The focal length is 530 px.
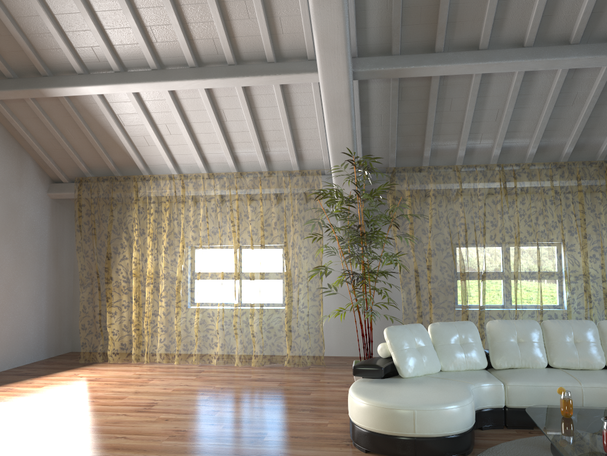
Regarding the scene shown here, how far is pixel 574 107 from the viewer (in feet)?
19.4

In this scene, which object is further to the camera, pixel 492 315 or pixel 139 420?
pixel 492 315

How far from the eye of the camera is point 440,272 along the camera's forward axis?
1187cm

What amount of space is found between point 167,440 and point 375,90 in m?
4.09

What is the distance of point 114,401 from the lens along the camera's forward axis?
510 cm

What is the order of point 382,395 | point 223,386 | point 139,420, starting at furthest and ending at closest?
1. point 223,386
2. point 139,420
3. point 382,395

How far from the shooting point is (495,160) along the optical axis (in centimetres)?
669

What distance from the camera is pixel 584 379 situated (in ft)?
13.8

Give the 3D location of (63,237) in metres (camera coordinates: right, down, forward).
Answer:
(-3.65, 0.14, 8.00)

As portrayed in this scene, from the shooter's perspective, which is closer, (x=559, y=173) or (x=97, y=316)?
(x=559, y=173)

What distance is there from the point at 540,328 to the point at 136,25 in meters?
4.78

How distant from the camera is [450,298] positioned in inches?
472

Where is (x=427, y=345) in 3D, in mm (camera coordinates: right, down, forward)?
(1055, 1005, 4488)

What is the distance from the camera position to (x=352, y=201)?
5.50 m

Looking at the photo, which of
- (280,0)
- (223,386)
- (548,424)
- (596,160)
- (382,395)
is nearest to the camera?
(548,424)

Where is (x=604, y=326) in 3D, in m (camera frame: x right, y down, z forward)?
(2.66, 0.87, 4.65)

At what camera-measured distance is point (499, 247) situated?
465 inches

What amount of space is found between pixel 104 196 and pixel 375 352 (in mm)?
12179

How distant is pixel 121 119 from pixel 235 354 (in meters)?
8.19

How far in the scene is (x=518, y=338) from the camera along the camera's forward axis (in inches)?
183

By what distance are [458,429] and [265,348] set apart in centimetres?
1095

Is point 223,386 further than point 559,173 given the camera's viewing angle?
No

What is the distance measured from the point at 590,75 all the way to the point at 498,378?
3.35 m
